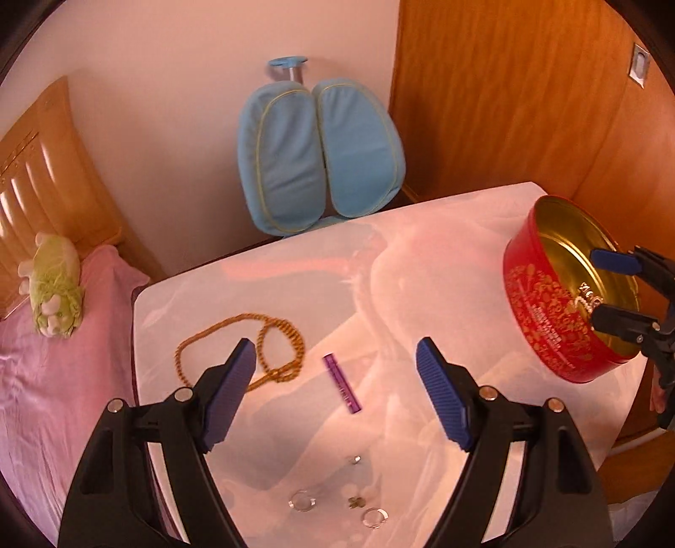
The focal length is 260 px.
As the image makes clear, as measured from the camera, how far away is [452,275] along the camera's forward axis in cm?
28.4

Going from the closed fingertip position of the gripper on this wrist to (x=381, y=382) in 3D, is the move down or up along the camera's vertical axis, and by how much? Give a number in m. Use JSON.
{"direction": "down", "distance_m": 0.061}

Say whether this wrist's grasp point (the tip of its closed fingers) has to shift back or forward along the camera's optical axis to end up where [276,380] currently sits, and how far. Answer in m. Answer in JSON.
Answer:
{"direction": "forward", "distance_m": 0.084}

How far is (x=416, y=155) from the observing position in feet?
2.764

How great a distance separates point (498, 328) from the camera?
24.5 cm

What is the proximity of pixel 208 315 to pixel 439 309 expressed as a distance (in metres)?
0.246

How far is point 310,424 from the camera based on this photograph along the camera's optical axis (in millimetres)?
195

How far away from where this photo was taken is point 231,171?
794 mm

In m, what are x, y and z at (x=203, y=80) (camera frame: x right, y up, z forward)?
(-0.373, 0.558, 0.502)

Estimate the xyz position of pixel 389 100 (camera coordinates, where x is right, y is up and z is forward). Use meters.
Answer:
(0.213, 0.685, 0.819)

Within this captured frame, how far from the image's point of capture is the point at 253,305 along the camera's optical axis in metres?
0.257

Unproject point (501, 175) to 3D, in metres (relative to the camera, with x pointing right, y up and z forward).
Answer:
(0.447, 0.271, 0.547)

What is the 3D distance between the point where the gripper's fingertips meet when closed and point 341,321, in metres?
0.121

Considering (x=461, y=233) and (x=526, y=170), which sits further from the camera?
(x=526, y=170)

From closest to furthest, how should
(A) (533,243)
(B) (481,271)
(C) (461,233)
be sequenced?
(A) (533,243), (B) (481,271), (C) (461,233)

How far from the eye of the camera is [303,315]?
254 millimetres

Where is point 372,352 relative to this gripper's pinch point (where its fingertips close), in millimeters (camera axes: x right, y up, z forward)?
(36, -37, 103)

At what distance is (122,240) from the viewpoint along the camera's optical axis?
625mm

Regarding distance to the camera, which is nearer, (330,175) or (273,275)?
(273,275)

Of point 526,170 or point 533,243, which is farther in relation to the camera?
point 526,170

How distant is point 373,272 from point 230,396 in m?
0.222

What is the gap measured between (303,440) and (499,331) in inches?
9.15

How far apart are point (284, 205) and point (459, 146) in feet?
1.788

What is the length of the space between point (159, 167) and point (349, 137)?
609 mm

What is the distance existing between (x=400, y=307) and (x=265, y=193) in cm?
40.9

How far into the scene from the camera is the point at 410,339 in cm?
24.1

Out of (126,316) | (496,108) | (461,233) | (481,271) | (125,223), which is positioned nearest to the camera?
(481,271)
